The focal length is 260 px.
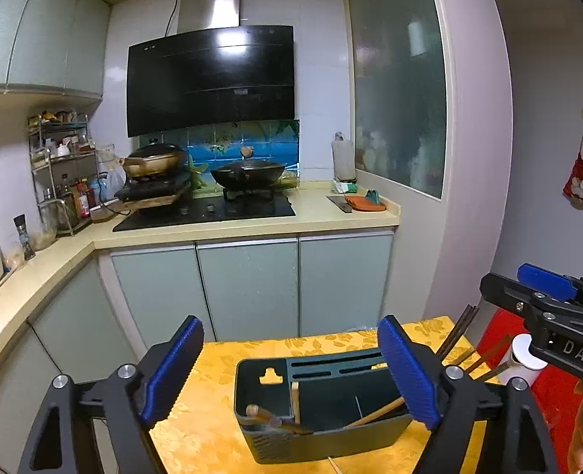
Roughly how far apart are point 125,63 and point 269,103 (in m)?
0.902

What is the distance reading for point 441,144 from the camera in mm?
635

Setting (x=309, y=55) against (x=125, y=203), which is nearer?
(x=125, y=203)

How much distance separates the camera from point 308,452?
0.782 feet

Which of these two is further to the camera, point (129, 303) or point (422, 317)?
point (129, 303)

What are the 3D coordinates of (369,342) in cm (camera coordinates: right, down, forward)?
(16.3, 21.6, 48.5)

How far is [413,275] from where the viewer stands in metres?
0.844

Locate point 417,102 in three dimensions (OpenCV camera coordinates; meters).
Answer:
(0.424, -0.462, 0.715)

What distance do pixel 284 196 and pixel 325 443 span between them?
1.086 meters

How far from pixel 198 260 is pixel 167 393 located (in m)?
0.860

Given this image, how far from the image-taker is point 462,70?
497 millimetres

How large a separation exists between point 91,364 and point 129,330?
1.048 feet

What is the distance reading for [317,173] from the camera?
140.1cm

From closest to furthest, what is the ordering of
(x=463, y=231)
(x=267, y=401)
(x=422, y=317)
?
(x=267, y=401)
(x=463, y=231)
(x=422, y=317)

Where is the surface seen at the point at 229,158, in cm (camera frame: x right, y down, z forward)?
(-32.4, -41.6, 129.6)

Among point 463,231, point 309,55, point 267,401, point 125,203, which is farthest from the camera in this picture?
point 309,55

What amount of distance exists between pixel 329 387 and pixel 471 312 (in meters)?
0.187

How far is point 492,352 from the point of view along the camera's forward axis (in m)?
0.180

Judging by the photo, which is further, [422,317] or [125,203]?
[125,203]

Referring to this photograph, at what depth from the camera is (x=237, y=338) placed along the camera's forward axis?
1.033 metres

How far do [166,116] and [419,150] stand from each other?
110.5 centimetres

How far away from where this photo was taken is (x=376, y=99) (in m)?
1.008

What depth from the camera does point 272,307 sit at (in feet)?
3.274
